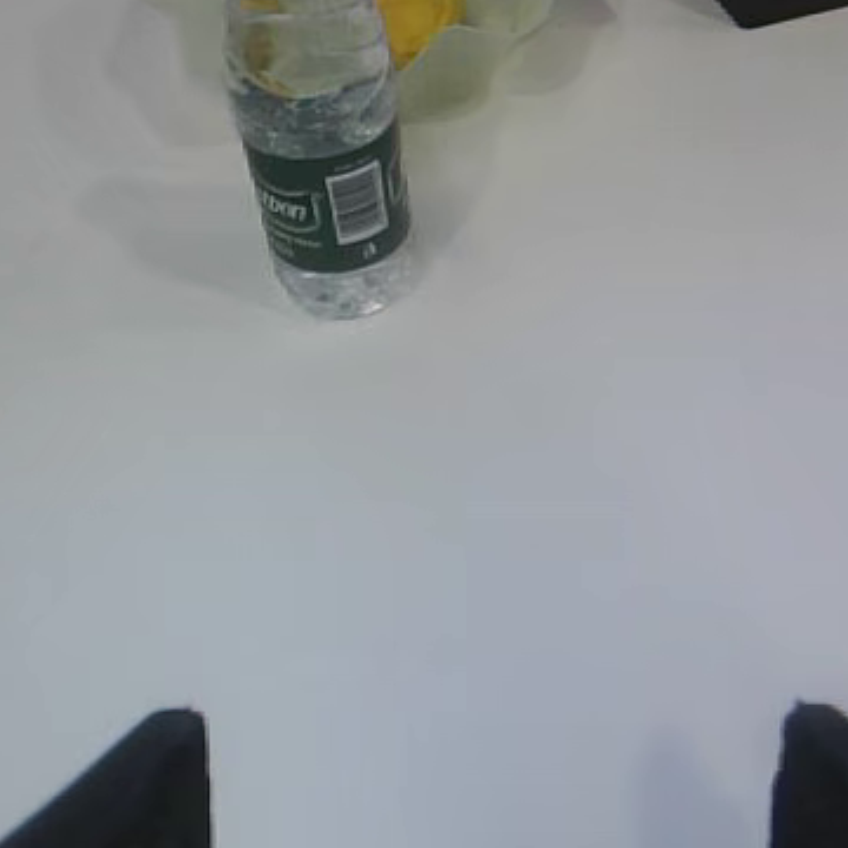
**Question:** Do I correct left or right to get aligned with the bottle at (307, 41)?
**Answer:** left

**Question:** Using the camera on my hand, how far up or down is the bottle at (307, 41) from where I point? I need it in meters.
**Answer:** up by 0.072

